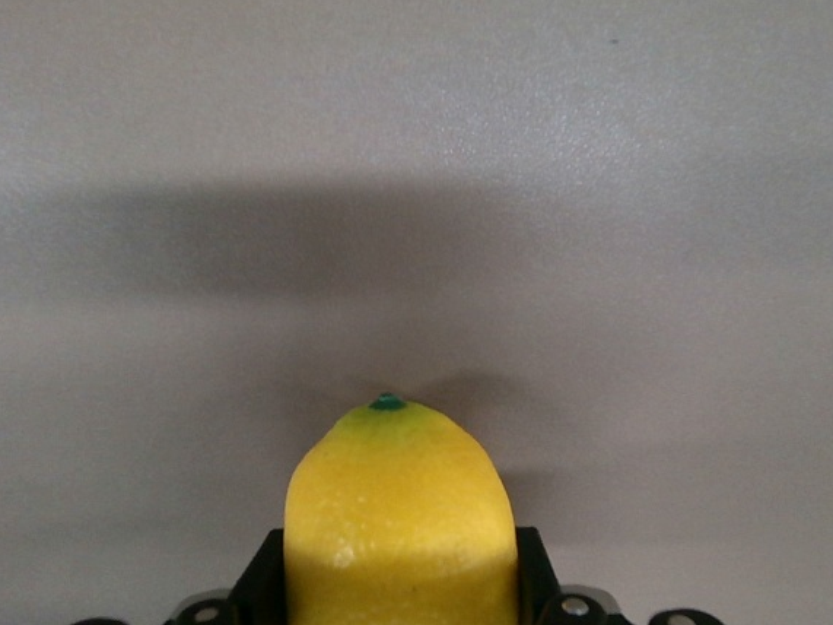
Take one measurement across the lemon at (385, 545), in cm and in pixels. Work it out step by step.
Physical size ~ 5.5 cm
Endpoints: (285, 548), (514, 542)
Apparent size = sqrt((514 - 285)**2 + (548 - 542)**2) = 229 px
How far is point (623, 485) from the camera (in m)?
0.17
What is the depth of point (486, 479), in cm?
14.1
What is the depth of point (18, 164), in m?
0.14
